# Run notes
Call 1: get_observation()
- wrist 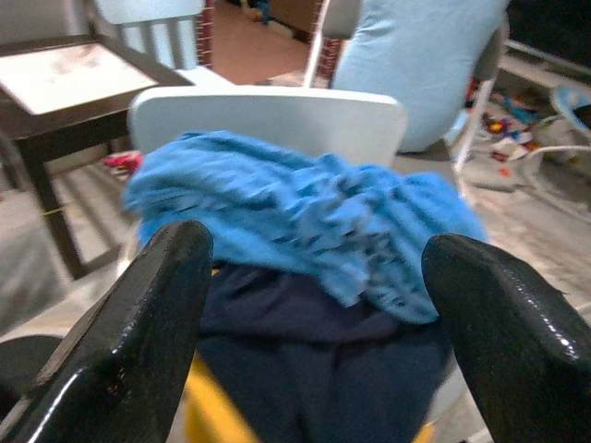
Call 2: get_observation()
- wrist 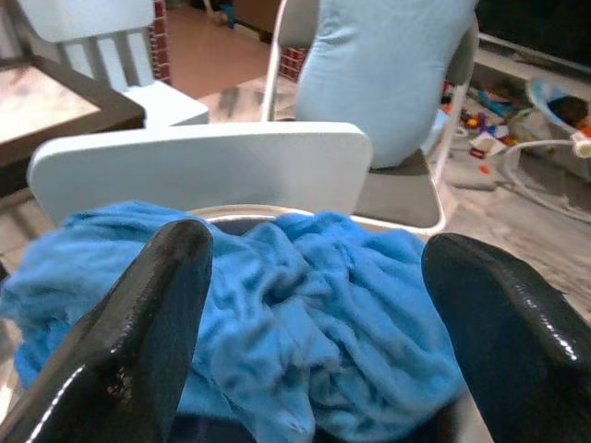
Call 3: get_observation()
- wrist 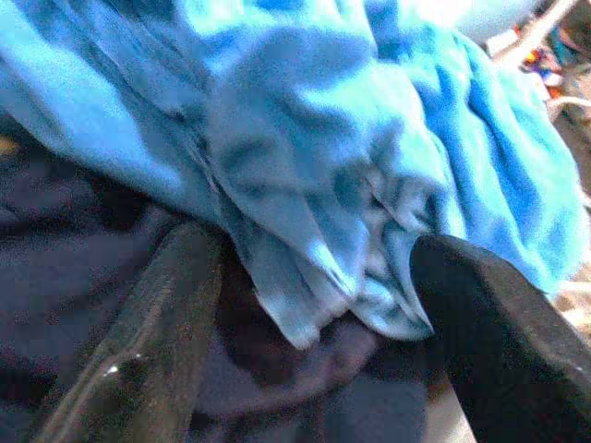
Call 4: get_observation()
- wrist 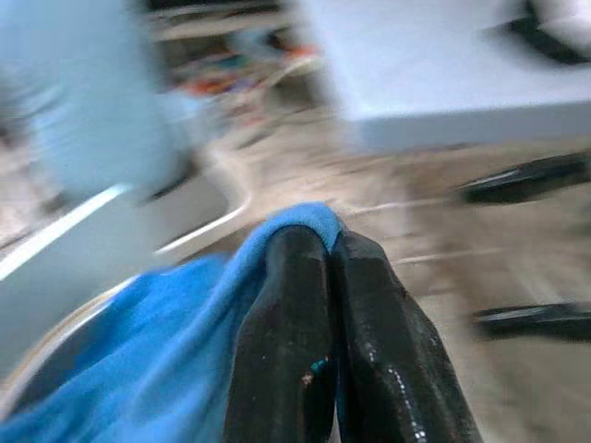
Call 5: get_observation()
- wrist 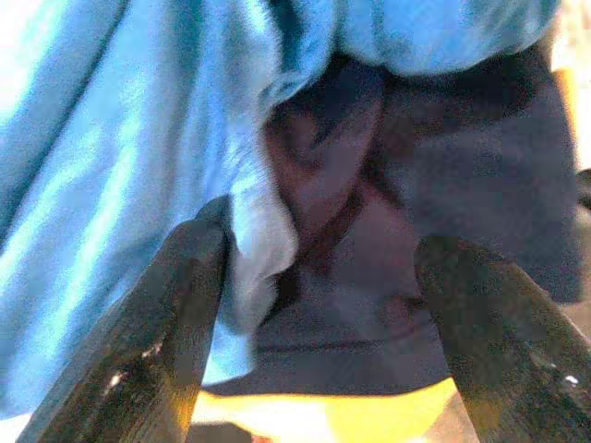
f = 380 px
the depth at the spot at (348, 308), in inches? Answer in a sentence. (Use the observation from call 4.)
The spot at (348, 308) lies at roughly 2.5 inches from the camera.

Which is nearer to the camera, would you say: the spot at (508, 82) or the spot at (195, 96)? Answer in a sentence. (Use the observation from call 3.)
Comparing the spot at (508, 82) and the spot at (195, 96), the smaller distance from the camera belongs to the spot at (195, 96).

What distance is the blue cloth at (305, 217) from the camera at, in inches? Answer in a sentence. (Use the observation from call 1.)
The range from the camera to the blue cloth at (305, 217) is 10.7 inches.

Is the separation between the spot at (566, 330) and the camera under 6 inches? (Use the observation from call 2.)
yes

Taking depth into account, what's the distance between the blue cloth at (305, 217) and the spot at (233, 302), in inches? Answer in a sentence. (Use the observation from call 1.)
The distance separating the blue cloth at (305, 217) and the spot at (233, 302) is roughly 3.2 inches.

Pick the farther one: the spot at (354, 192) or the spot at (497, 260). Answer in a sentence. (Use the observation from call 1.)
Of the spot at (354, 192) and the spot at (497, 260), the one farther from the camera is the spot at (354, 192).

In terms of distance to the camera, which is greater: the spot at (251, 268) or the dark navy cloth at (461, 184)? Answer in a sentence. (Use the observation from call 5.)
Comparing the spot at (251, 268) with the dark navy cloth at (461, 184), the object at greater depth is the dark navy cloth at (461, 184).

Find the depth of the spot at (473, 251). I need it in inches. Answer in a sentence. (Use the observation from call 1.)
The camera sees the spot at (473, 251) at a depth of 3.2 inches.

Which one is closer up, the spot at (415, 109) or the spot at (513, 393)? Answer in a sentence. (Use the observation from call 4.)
Between the spot at (415, 109) and the spot at (513, 393), the one closer to the camera is the spot at (415, 109).

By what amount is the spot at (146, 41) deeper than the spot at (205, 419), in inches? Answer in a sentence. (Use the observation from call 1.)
The depth gap between the spot at (205, 419) and the farther spot at (146, 41) is 37.3 inches.

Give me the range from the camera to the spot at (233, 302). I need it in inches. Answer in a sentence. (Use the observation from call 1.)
Relative to the camera, the spot at (233, 302) sits at a depth of 10.8 inches.

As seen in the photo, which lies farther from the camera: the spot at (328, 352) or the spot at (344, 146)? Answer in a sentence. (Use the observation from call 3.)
Of the spot at (328, 352) and the spot at (344, 146), the more remote from the camera is the spot at (328, 352).

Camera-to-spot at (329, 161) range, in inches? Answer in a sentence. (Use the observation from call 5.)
Along the camera's viewing axis, the spot at (329, 161) is 4.3 inches out.

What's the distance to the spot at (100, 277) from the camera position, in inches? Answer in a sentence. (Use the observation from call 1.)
The z-distance from the camera to the spot at (100, 277) is 39.3 inches.

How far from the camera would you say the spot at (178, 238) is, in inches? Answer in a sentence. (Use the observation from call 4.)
The spot at (178, 238) sits 30.1 inches from the camera.

